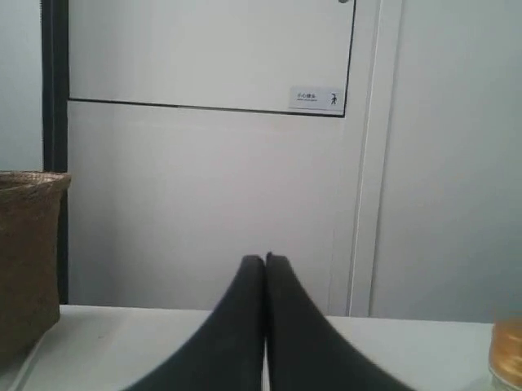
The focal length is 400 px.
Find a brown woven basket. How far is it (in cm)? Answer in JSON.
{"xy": [24, 260], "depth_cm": 54.1}
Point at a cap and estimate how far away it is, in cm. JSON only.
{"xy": [509, 353], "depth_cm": 41.5}
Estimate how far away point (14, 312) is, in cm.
52.8
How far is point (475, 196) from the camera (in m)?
1.148
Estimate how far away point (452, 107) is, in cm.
112.3
